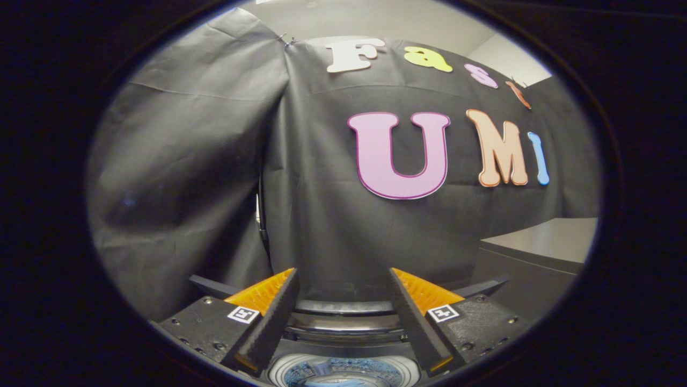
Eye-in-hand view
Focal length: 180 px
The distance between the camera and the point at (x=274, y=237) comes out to 16.3 in.
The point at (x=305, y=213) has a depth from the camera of 18.6 in.
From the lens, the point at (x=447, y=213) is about 17.7 in away.
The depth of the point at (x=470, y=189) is 17.0 in.
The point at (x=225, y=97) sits 11.0 in from the camera.
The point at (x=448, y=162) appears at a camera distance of 17.1 in.
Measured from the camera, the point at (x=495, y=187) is 16.3 in away.
